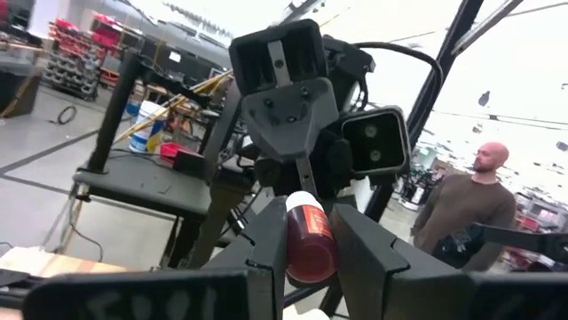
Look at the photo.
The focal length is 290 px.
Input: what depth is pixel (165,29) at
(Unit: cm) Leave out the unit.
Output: 479.5
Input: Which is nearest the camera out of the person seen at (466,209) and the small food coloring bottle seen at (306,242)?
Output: small food coloring bottle
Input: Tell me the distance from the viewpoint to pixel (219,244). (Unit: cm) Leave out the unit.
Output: 101.2
